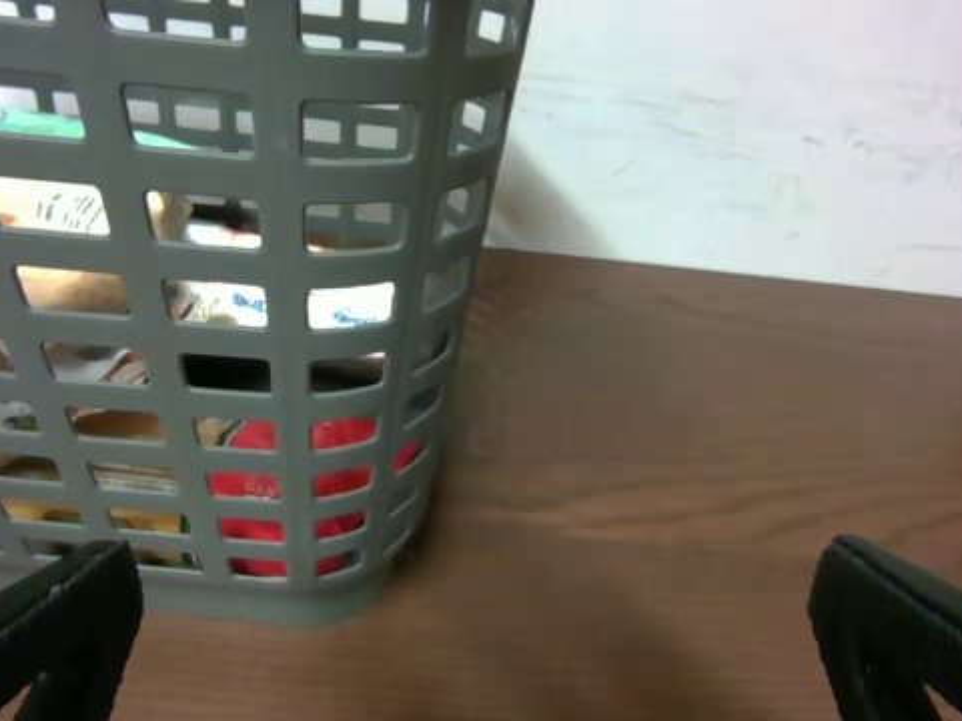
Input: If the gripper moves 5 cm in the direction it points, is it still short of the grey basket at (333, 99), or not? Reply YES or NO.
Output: YES
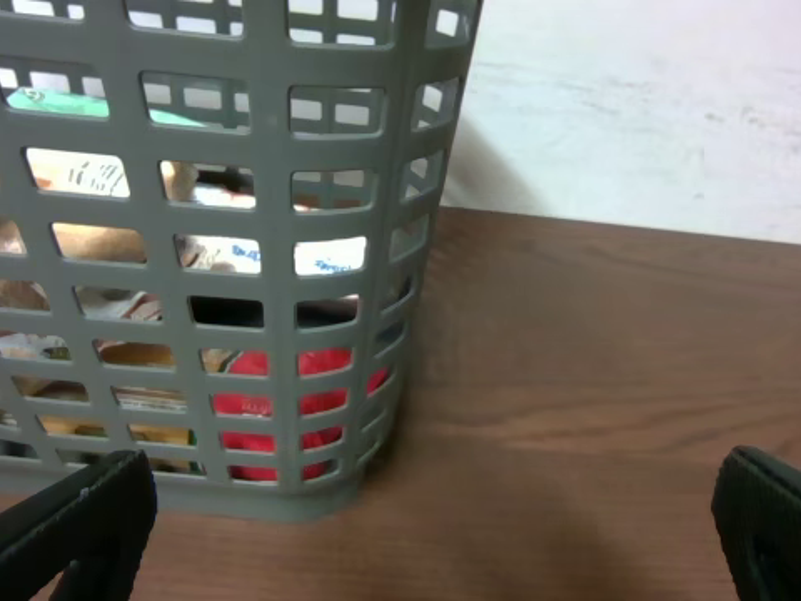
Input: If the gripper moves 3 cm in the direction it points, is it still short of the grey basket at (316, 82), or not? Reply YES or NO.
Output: YES
